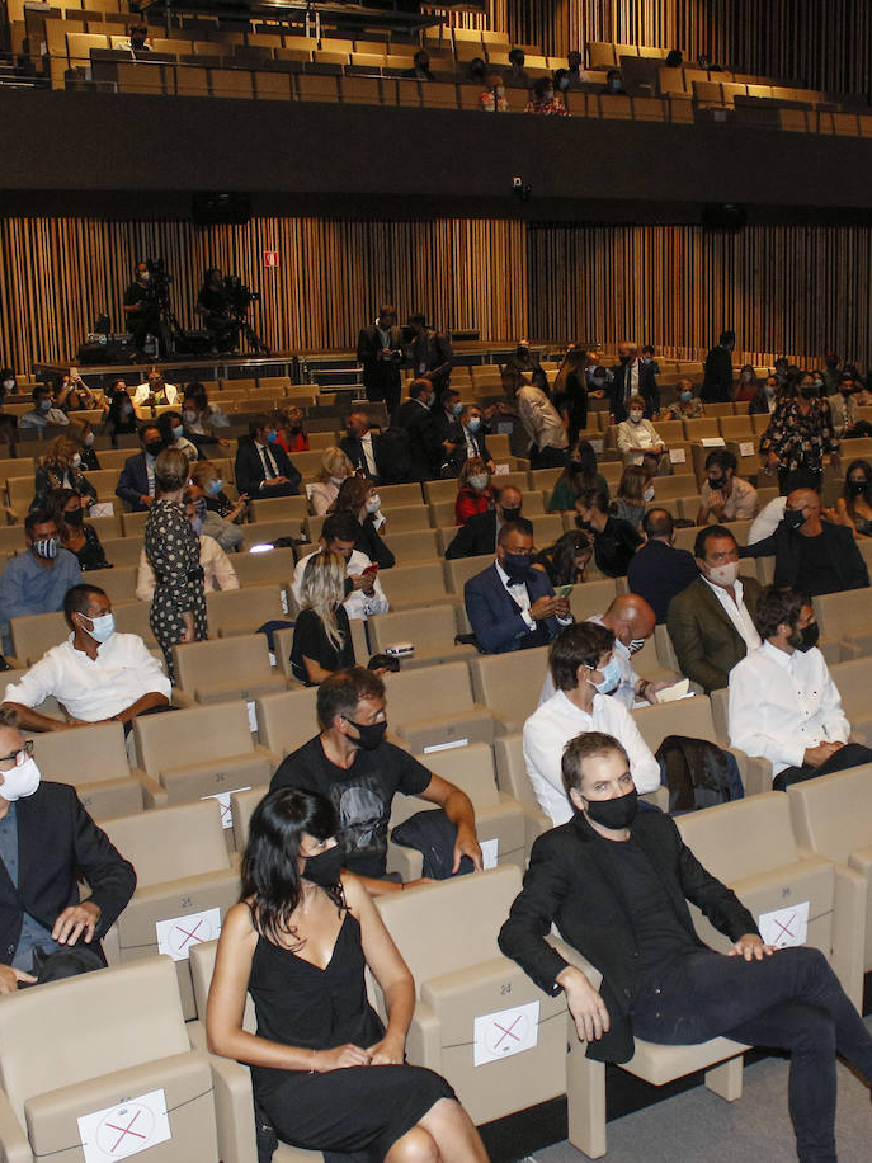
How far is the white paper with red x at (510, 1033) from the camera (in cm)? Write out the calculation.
Edges: (473, 1065), (539, 1001)
Actual size ≈ 22.9 cm
Apparent size = √((539 - 473)² + (1065 - 1001)²) = 92 px
Focal length ≈ 1390 px
Depth = focal length · actual size / apparent size = 1390 · 22.9 / 92 = 346.0 cm
